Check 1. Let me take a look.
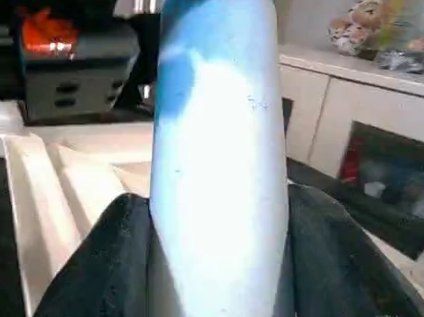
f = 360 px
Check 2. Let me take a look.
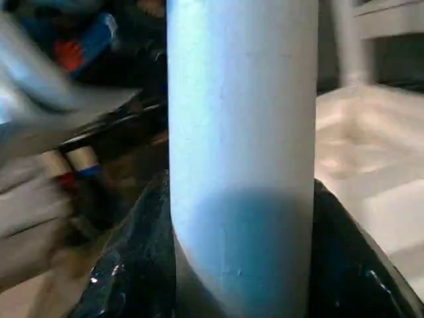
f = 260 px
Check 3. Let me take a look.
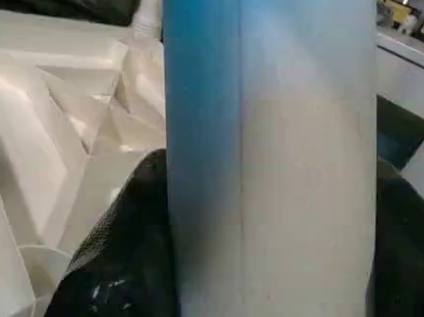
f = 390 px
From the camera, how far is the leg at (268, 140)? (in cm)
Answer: 6.7 cm
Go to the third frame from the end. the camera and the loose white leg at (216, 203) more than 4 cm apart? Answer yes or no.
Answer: Yes
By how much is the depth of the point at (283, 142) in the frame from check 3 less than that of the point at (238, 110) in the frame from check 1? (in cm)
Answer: 3.0 cm
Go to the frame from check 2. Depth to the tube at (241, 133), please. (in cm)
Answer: 6.4 cm
